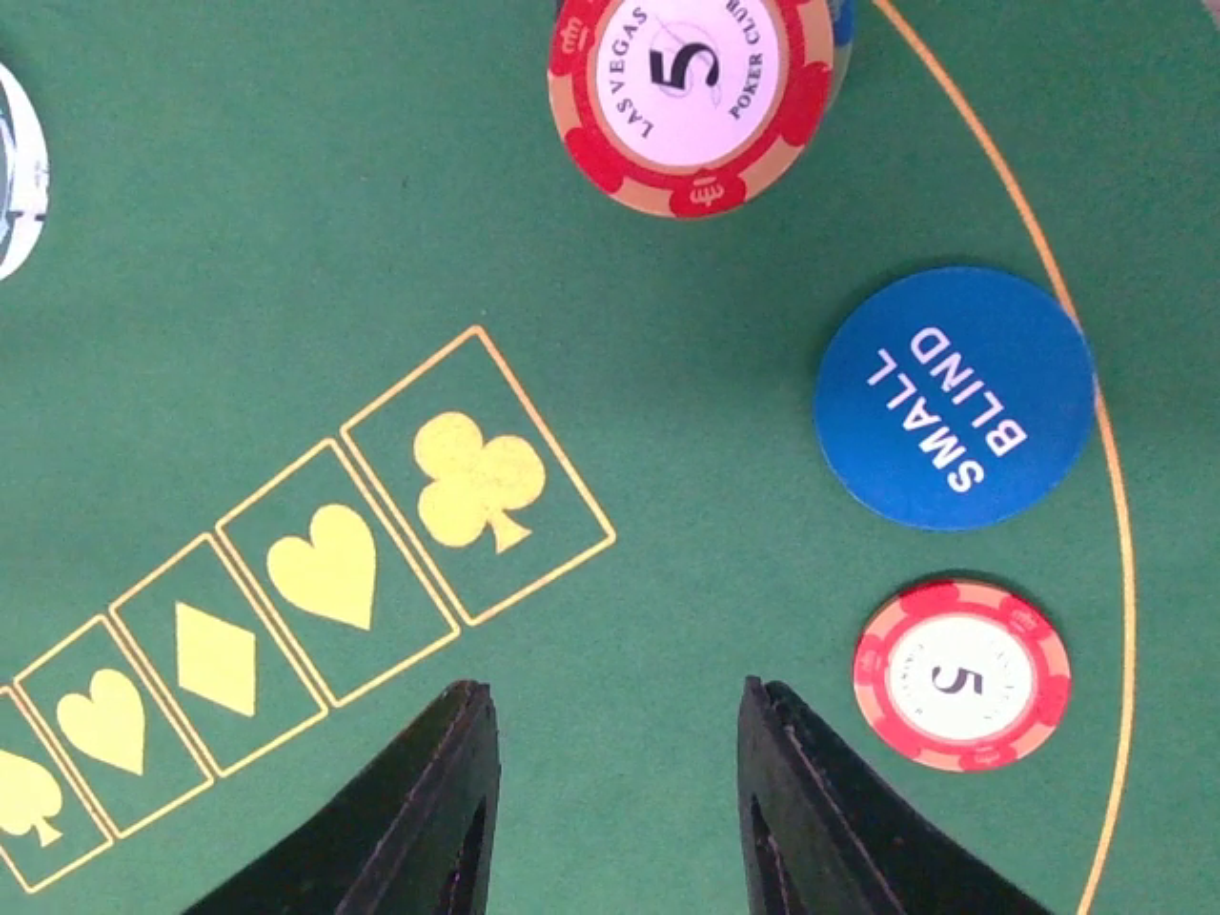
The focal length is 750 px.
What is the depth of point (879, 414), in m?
0.140
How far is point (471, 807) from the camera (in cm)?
8.6
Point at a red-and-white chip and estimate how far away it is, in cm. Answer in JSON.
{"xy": [963, 671], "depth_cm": 14.5}
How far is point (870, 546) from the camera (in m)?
0.148
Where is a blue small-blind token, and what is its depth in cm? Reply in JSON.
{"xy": [955, 399], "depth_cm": 13.6}
